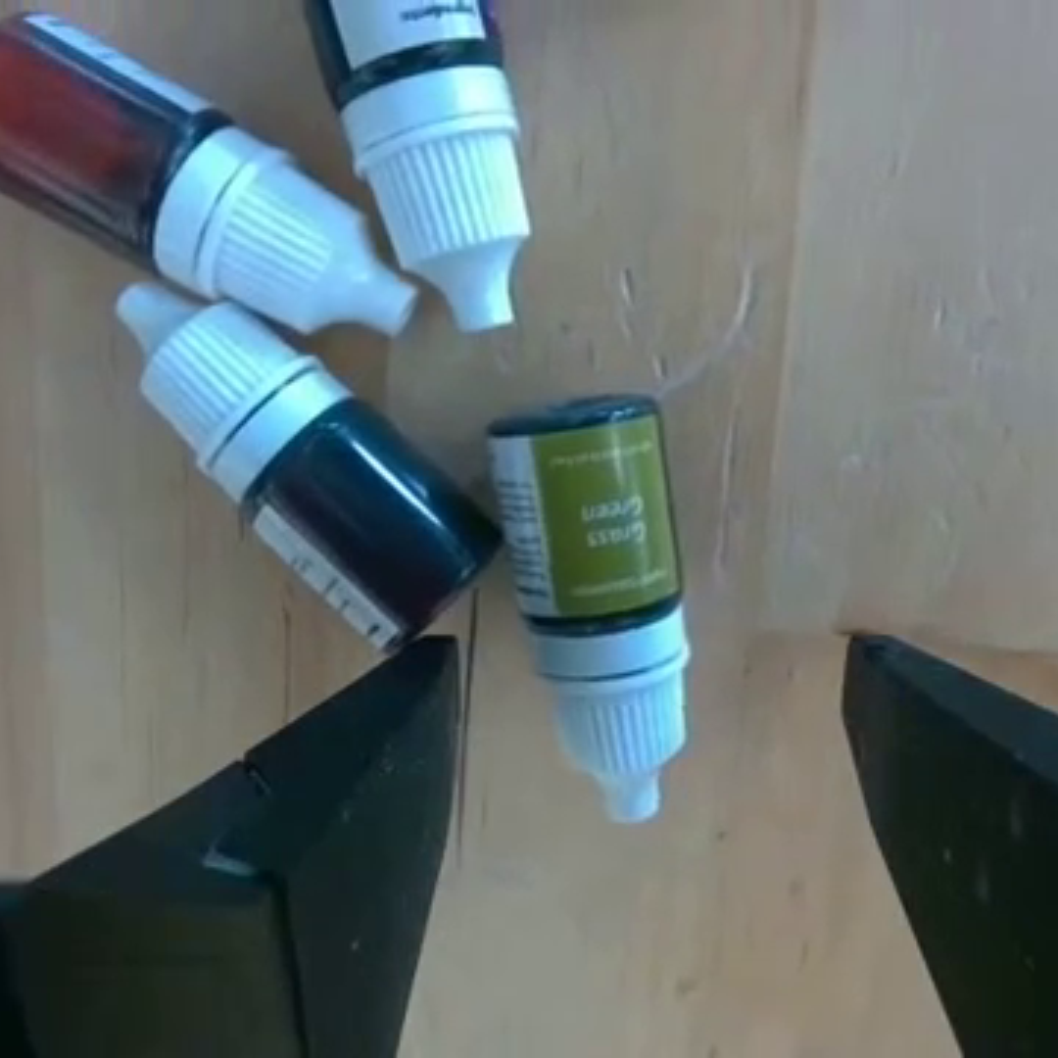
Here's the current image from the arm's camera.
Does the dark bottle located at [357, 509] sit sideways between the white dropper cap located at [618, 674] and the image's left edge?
yes
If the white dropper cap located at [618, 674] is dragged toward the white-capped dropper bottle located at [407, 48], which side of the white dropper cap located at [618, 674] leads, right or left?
left
